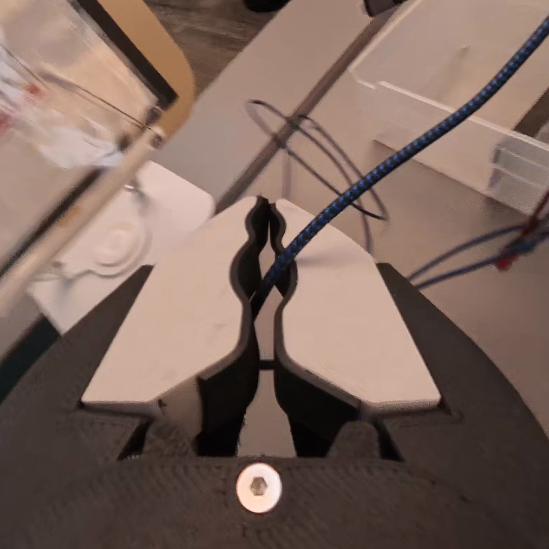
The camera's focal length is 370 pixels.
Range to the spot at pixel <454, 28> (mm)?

I'd estimate 391 mm.

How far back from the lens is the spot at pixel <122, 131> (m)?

Maybe 0.298 m.

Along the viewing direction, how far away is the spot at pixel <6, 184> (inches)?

Roughly 10.5 in from the viewpoint.

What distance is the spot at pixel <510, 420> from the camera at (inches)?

Approximately 2.6 in.

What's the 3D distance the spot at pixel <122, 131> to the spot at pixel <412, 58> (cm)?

That's roughly 30.4 cm.

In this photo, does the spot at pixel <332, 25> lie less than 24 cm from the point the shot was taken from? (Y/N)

N

